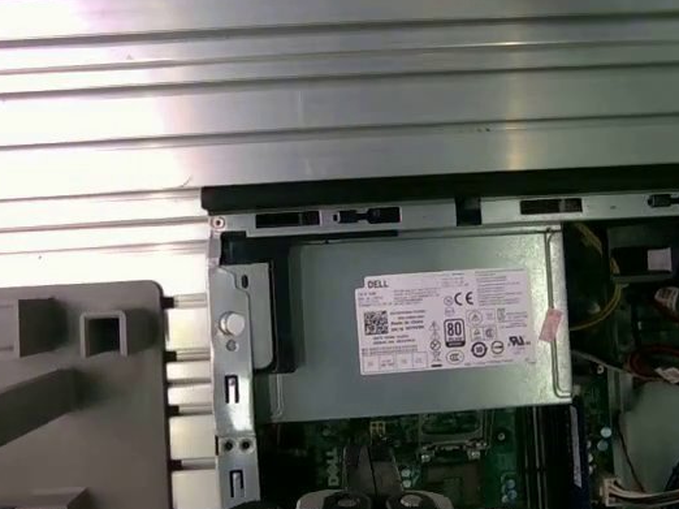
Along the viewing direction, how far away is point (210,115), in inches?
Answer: About 15 in.
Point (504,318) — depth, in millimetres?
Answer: About 225 mm.
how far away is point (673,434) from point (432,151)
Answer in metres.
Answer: About 0.28 m.
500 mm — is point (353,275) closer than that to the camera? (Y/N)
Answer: Y.
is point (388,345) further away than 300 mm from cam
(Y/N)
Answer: N.
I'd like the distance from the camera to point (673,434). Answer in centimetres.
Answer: About 38 cm.
